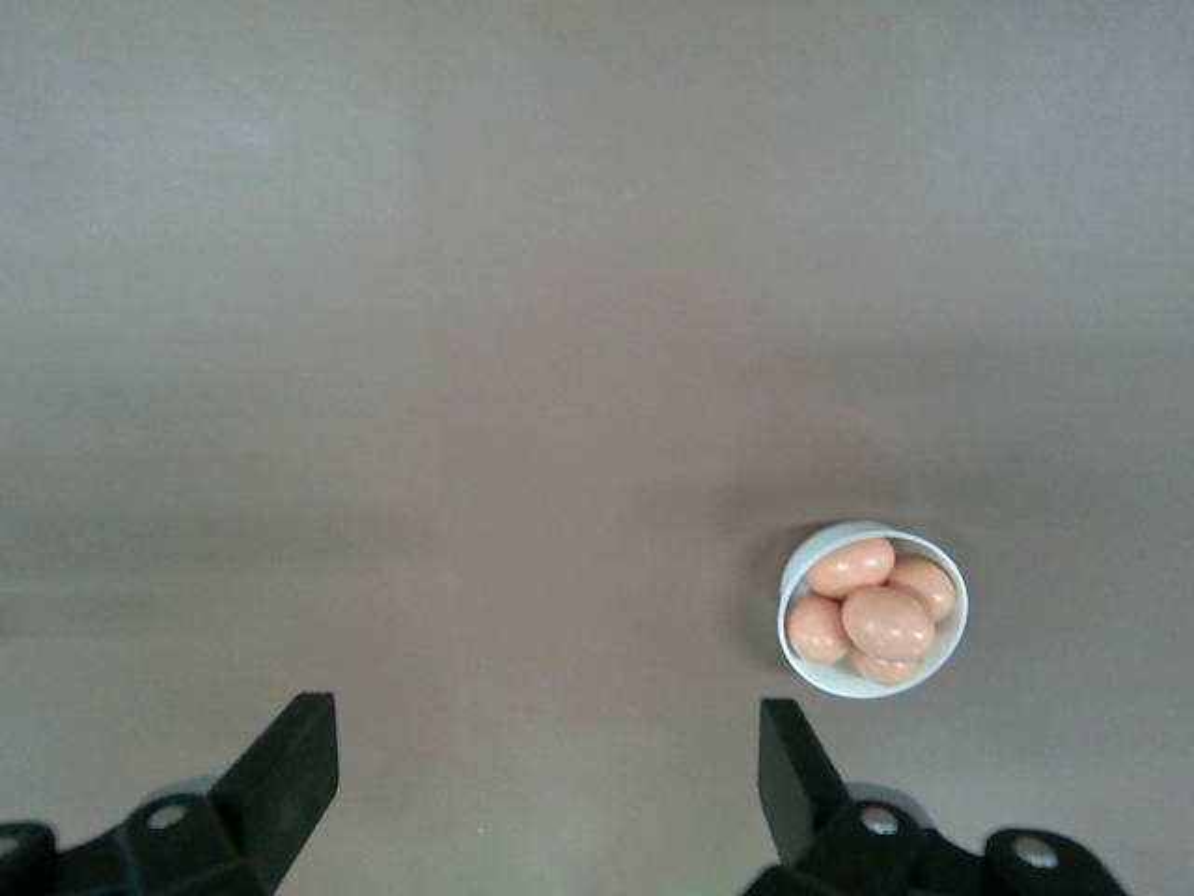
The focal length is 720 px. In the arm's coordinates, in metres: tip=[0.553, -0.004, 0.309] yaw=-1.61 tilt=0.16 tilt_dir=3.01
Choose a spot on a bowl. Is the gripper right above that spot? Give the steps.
Bowl: at (896, 684)
Going straight down, the gripper lands at: (587, 410)
Gap right in the picture ≈ 0.200 m
Gap up in the picture ≈ -0.171 m
Picture right, in the arm's axes = (cos(yaw), sin(yaw)) = (cos(-1.61), sin(-1.61)) = (-0.039, -0.999)
Picture up, in the arm's axes = (-sin(yaw), cos(yaw)) = (0.999, -0.039)
Move = gap right × picture right + gap up × picture up = 0.200 × (-0.039, -0.999) + (-0.171) × (0.999, -0.039) = (-0.179, -0.193) m
Goal = tip + move = (0.553, -0.004) + (-0.179, -0.193) = (0.374, -0.197) m
Distance to move = √((-0.179)² + (-0.193)²) = 0.263 m
Lined up (within 0.02 m)? 0.263 ≥ 0.02, so no
